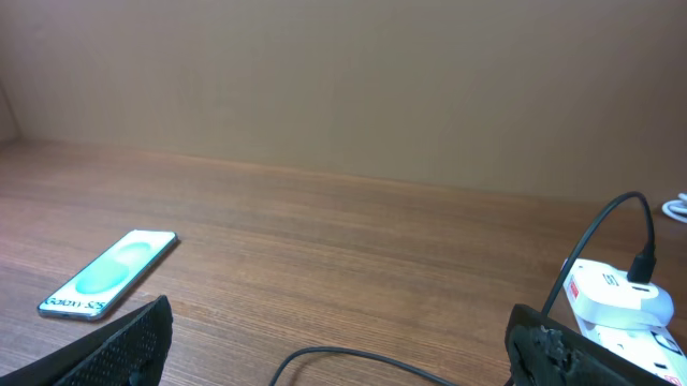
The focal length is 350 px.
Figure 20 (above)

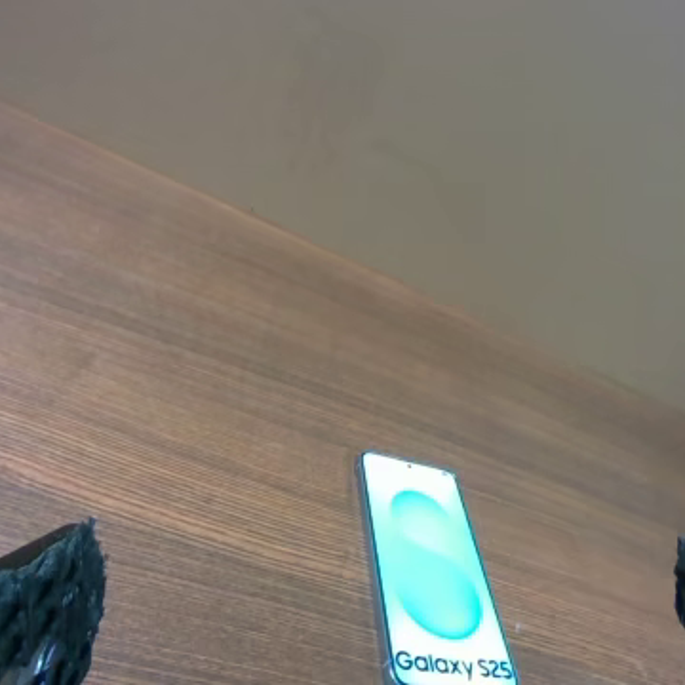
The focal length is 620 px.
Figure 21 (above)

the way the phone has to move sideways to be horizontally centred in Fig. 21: left.
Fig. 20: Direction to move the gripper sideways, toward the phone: left.
